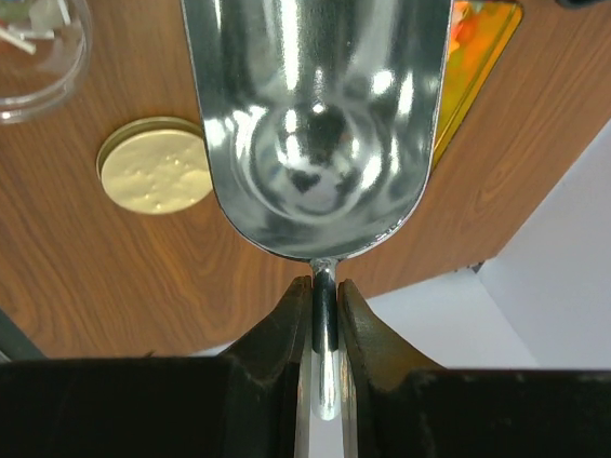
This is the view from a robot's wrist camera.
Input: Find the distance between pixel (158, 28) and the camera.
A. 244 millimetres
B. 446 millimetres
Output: A
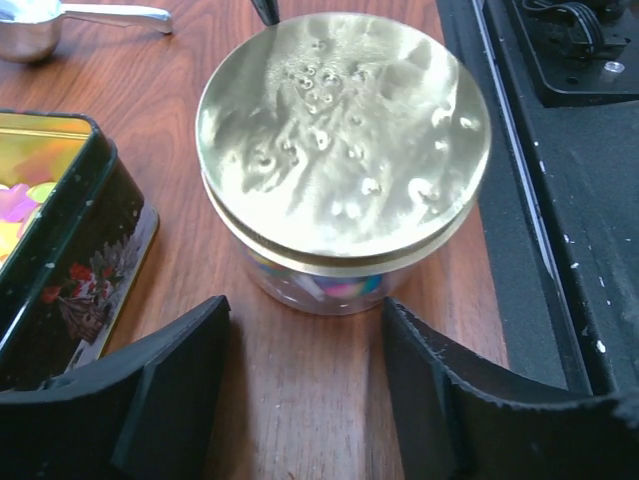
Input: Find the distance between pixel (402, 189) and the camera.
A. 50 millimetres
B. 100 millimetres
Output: B
